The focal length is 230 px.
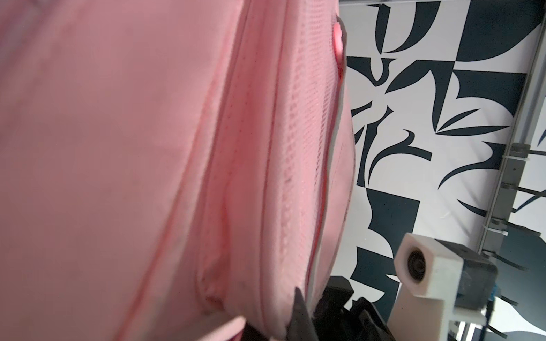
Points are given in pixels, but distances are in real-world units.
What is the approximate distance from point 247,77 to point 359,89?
663 millimetres

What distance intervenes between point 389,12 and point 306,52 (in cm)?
70.6

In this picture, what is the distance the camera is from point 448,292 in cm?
13.4

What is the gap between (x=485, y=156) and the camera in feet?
1.79

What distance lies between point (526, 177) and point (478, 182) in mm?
84

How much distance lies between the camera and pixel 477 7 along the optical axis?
1.743ft

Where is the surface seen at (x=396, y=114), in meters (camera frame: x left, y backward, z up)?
(-0.326, -0.617, 0.138)

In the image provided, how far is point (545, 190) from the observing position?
504 mm

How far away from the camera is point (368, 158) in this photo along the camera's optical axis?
65.3 cm

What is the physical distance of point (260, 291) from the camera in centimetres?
7.1

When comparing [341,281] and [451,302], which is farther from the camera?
[341,281]

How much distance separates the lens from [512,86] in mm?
517

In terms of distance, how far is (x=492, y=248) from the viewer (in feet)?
1.74

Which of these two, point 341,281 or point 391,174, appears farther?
point 391,174

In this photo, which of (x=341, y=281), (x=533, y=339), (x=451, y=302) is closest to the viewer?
(x=451, y=302)

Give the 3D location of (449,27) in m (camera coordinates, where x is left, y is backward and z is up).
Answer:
(-0.422, -0.556, 0.320)

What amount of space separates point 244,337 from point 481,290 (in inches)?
5.77
